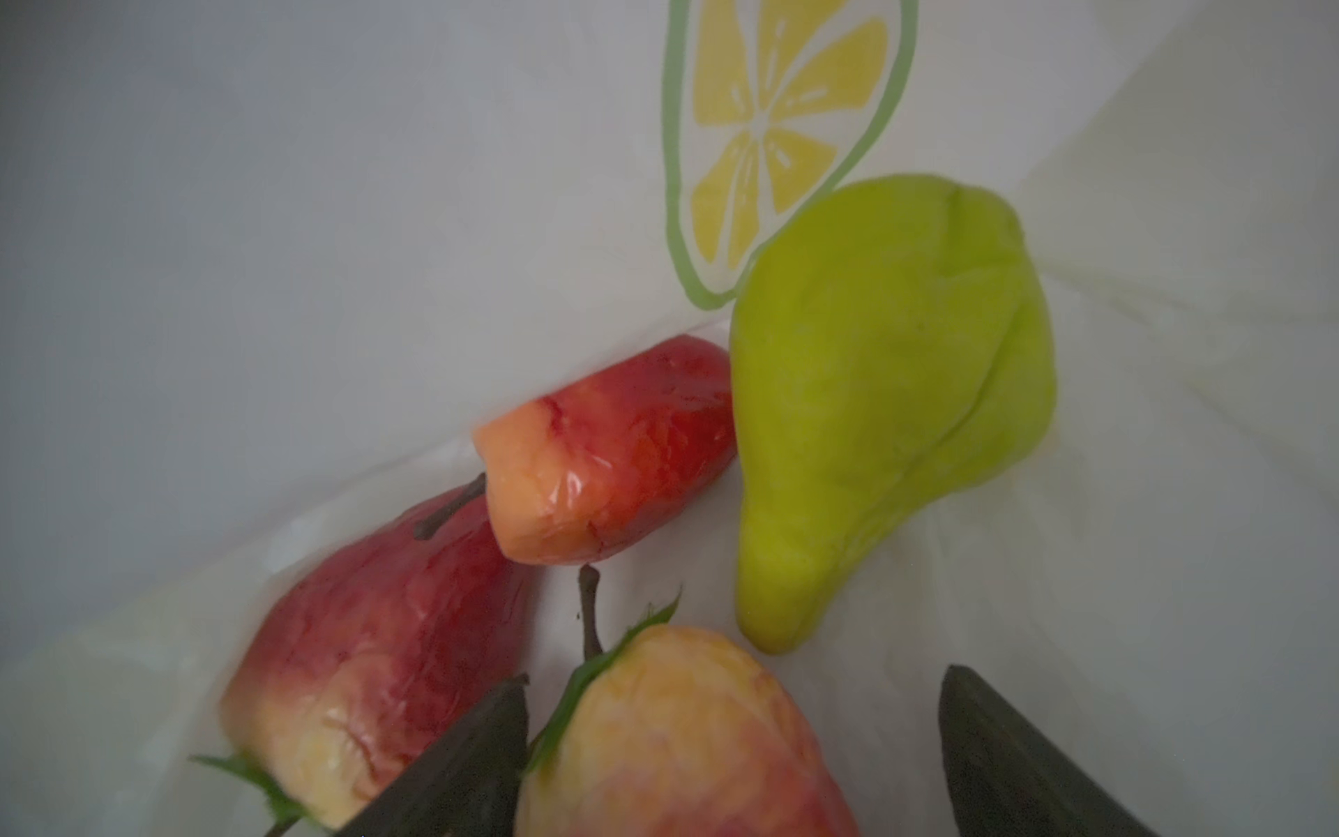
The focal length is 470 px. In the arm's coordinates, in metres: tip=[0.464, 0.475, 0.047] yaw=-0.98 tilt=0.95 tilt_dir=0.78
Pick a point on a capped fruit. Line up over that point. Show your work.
Capped fruit: at (681, 740)
Going straight down, the gripper lands at: (677, 686)
Gap right in the image ≈ 0.006 m
Gap up in the image ≈ -0.007 m
Image right, in the arm's axes = (cos(yaw), sin(yaw)) = (cos(-0.98), sin(-0.98)) = (0.557, -0.830)
Image up, in the arm's axes = (-sin(yaw), cos(yaw)) = (0.830, 0.557)
Move = gap right · image right + gap up · image up = 0.006 · (0.557, -0.830) + (-0.007) · (0.830, 0.557) = (-0.002, -0.009) m
Goal = tip + move = (0.464, 0.475) + (-0.002, -0.009) = (0.462, 0.466) m
Distance to move = √((-0.002)² + (-0.009)²) = 0.009 m
Lined up before the move (within 0.02 m)? 0.009 < 0.02, so yes
